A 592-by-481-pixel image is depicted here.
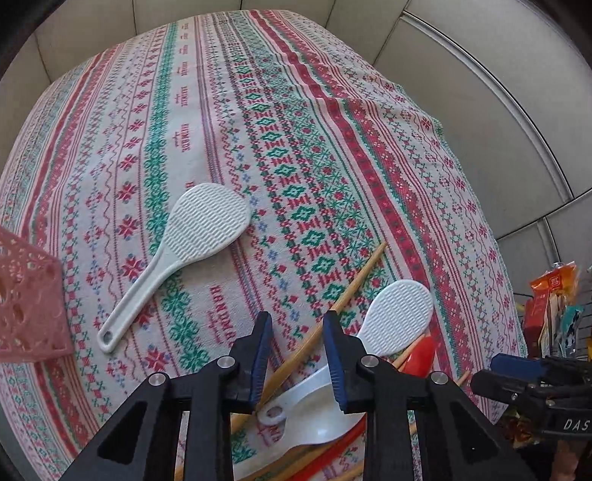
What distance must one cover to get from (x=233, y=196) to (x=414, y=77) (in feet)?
2.544

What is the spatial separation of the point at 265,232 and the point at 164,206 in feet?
0.234

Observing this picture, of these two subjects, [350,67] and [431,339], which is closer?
[431,339]

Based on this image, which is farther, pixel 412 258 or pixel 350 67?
pixel 350 67

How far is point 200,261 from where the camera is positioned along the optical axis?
0.131m

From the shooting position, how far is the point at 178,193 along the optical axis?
0.463 feet

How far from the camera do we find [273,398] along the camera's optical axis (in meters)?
0.112

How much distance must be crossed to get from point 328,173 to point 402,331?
0.415 ft

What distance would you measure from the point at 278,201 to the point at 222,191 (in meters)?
0.038

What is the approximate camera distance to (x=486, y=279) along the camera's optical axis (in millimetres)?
178

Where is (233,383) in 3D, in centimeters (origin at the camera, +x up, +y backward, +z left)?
(-4.9, -6.8, 2.2)

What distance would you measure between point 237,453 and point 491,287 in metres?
0.267

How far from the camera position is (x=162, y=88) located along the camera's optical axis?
184mm

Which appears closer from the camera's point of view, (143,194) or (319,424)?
(319,424)

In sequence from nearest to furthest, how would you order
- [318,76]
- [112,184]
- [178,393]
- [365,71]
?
[178,393], [112,184], [318,76], [365,71]

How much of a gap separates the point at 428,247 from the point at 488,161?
55.6 centimetres

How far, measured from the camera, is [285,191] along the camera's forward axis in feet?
0.522

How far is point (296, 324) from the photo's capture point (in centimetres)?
13.0

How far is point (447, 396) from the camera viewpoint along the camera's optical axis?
0.173ft

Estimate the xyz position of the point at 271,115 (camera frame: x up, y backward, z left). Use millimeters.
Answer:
(108, -182, 21)

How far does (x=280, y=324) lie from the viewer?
0.128 m

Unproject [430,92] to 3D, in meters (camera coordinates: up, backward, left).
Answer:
(0.472, -0.527, -0.412)

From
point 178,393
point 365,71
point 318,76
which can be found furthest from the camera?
point 365,71
